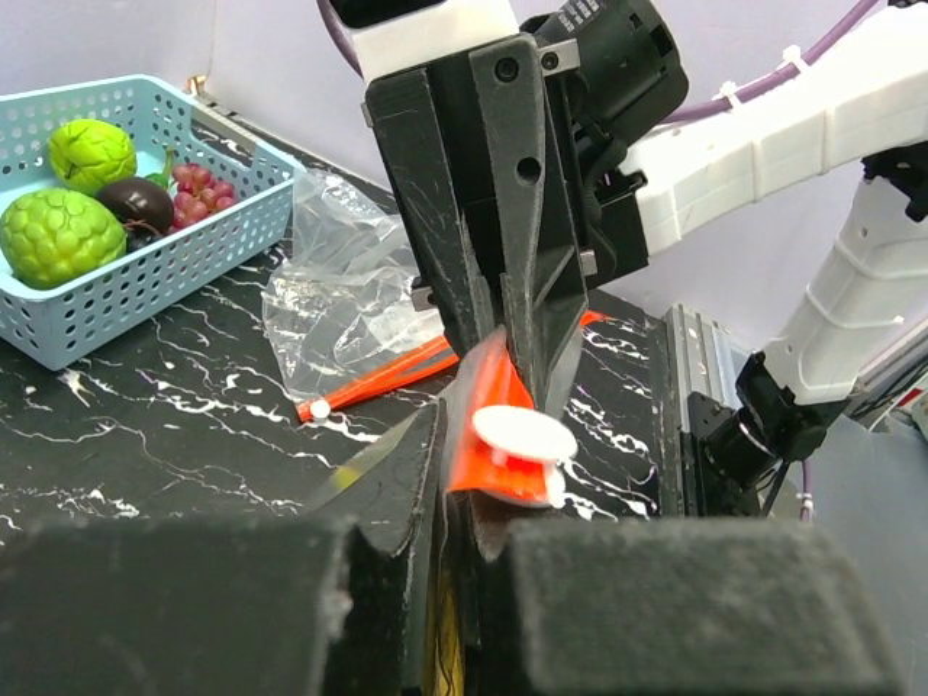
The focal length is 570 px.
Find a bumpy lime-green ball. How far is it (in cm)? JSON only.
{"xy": [60, 235], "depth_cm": 36.0}
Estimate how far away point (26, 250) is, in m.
0.357
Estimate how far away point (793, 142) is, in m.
0.306
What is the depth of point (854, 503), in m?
0.650
